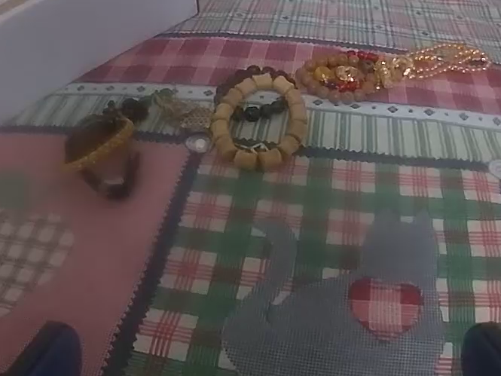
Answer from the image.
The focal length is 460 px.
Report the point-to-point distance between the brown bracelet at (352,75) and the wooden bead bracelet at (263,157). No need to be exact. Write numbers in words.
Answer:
fourteen centimetres
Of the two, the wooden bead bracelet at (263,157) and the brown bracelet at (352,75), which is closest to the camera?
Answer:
the wooden bead bracelet
